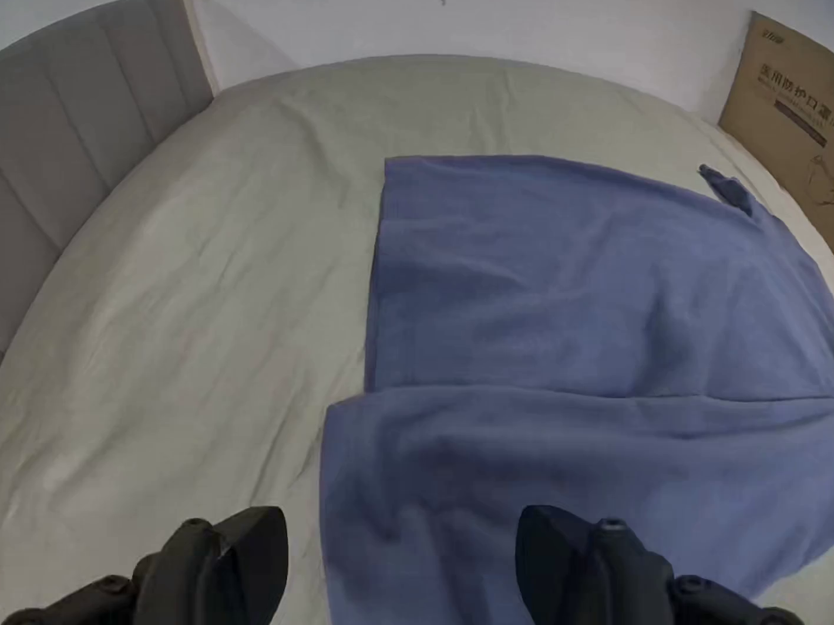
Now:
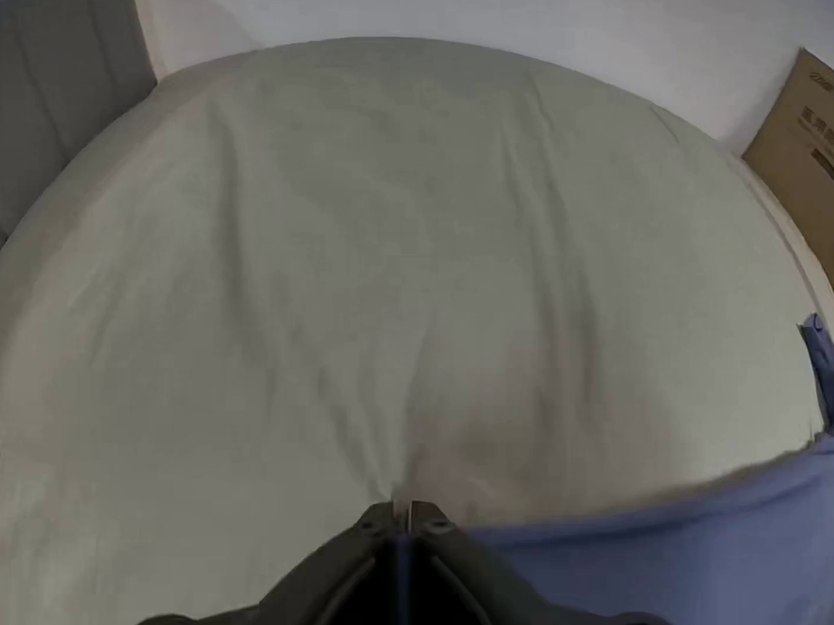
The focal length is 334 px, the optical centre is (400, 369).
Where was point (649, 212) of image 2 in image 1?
[586, 138]
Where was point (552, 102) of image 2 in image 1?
[524, 88]
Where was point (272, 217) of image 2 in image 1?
[347, 145]
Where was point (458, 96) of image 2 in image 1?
[453, 90]
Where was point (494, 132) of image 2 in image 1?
[477, 106]
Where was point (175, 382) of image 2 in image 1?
[302, 200]
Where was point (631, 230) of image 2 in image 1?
[567, 144]
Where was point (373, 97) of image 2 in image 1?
[396, 93]
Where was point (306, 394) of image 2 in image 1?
[377, 195]
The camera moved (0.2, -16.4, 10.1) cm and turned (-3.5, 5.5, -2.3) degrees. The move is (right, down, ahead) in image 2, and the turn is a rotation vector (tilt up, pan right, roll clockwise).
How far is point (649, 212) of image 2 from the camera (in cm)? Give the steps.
Same point in image 1: (586, 138)
Lens distortion: too large to triangulate
Estimated depth: about 20.9 cm
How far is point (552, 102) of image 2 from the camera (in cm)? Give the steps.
Same point in image 1: (524, 88)
Lens distortion: too large to triangulate
Estimated depth: about 30.0 cm
